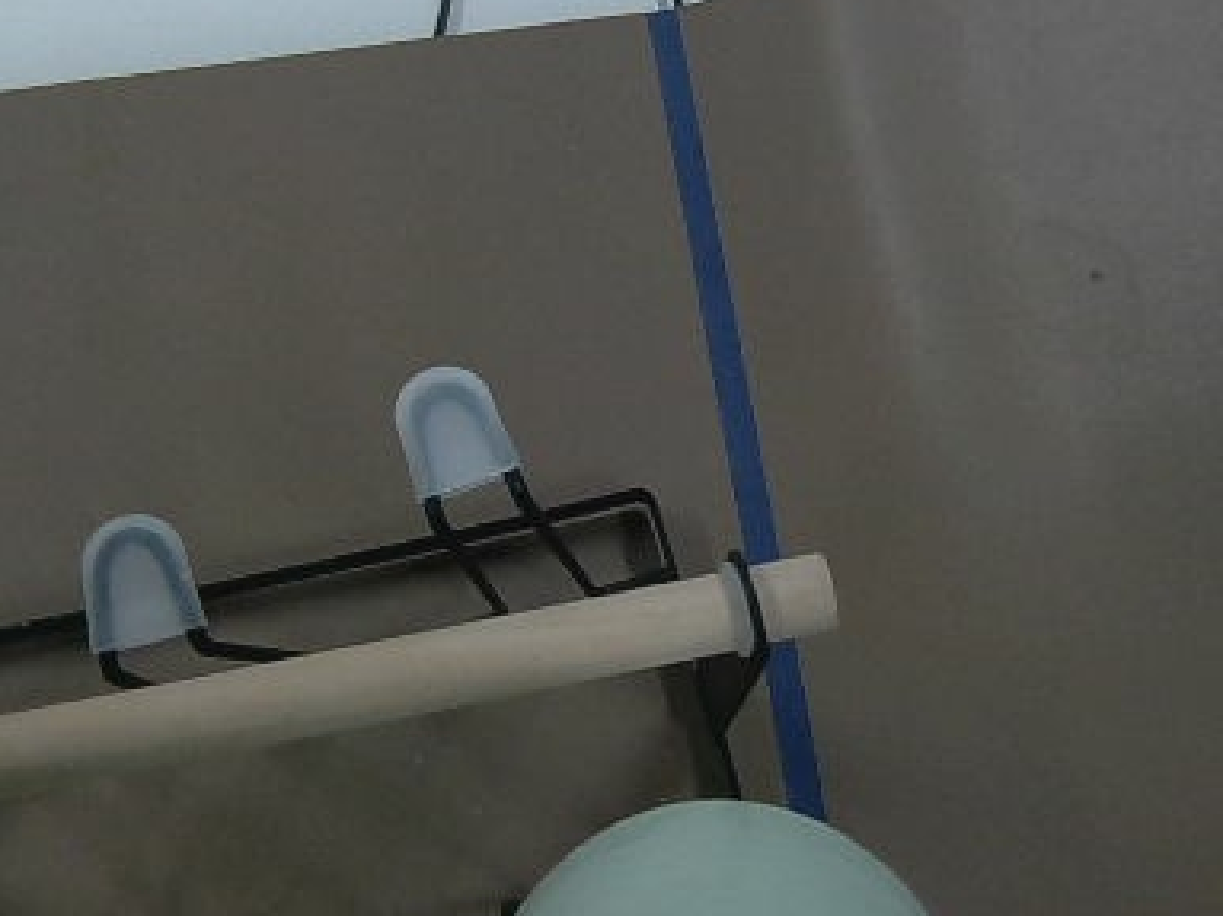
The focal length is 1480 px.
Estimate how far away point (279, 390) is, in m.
0.456
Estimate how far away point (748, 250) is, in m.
0.470
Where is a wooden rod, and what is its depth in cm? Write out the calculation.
Pixel: (662, 623)
Edge pixels: (155, 686), (169, 762)
Span in the image = sqrt((169 - 155)**2 + (762 - 686)**2) = 77 px
True span ~ 1.3 cm
Depth = focal length * true span / span in the image = 1480 * 1.3 / 77 = 25.0 cm
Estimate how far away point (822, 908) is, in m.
0.158
